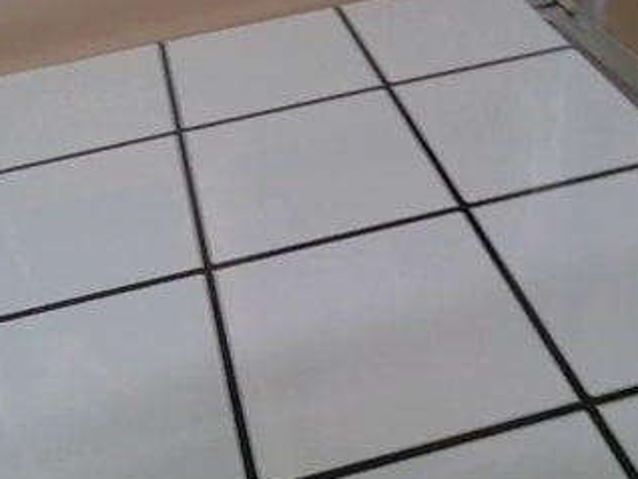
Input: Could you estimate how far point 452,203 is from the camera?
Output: 31.0 cm
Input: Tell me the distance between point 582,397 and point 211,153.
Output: 19.6 cm
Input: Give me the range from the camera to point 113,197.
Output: 33.8 cm
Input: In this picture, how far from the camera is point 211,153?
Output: 35.6 cm
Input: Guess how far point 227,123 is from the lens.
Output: 37.4 cm
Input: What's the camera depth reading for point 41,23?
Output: 44.9 cm
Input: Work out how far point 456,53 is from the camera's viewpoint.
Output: 40.4 cm
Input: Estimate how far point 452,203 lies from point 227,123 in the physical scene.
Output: 12.1 cm
